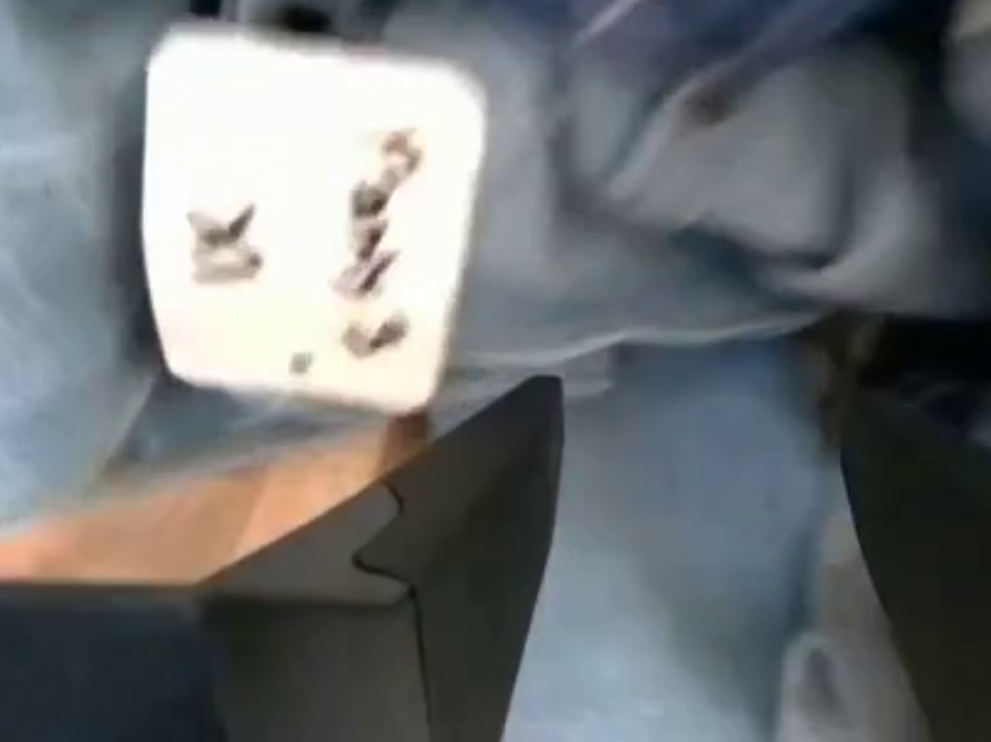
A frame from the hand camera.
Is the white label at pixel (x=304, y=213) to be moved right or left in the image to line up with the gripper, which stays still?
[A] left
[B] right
[B]
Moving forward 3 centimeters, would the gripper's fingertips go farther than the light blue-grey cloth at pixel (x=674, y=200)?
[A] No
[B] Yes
[B]
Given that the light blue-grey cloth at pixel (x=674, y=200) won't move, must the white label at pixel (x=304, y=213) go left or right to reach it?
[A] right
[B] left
[A]
